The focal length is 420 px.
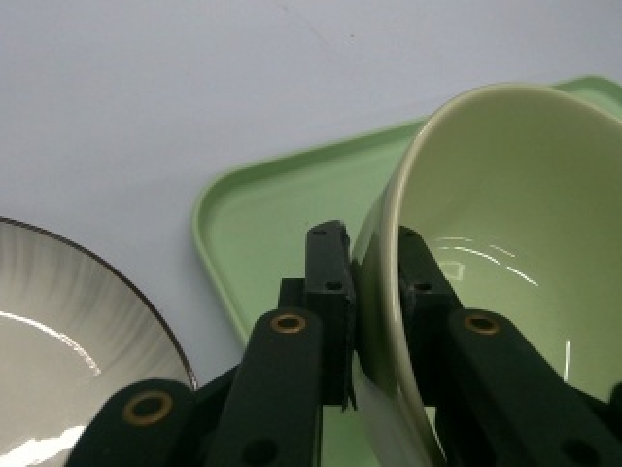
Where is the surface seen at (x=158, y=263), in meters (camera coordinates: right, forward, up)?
(-0.065, 0.180, -0.013)

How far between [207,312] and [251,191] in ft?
0.21

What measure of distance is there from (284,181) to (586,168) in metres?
0.14

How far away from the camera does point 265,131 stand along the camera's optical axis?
0.772 ft

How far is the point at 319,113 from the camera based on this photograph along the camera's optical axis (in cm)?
25.4

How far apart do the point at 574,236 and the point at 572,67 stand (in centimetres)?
32.5

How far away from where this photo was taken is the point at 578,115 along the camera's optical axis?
9.9 cm

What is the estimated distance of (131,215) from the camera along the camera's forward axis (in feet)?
0.62

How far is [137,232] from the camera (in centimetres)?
18.4

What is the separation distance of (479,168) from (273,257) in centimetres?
10.6

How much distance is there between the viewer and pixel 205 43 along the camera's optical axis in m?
0.26

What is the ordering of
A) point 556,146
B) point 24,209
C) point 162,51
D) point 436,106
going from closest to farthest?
point 556,146 → point 24,209 → point 162,51 → point 436,106

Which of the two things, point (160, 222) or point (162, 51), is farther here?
point (162, 51)

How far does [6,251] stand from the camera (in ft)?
0.47

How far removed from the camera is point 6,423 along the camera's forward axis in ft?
0.44

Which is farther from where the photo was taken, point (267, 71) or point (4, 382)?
point (267, 71)

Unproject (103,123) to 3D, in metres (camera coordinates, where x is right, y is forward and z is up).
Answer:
(-0.103, 0.210, 0.055)

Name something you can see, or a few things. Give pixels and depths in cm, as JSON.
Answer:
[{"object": "bowl", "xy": [568, 283], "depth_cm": 13.0}, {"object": "plate", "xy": [4, 331], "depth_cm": 14.4}]
